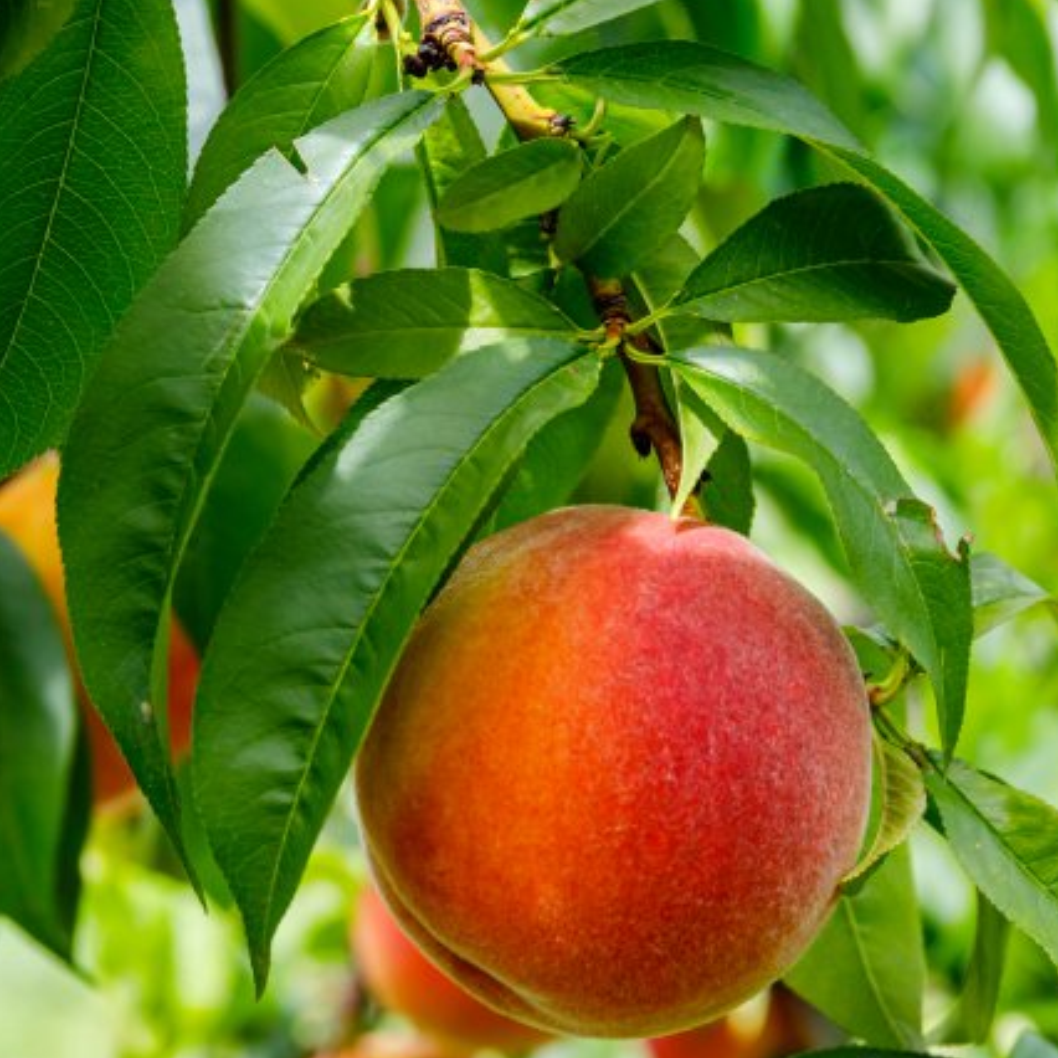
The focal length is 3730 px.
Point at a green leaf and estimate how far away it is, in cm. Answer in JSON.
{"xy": [194, 406], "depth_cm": 50.6}
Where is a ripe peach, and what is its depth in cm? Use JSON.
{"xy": [614, 771], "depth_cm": 52.7}
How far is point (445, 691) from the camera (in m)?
0.535
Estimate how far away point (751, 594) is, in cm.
54.2
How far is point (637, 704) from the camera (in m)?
0.529
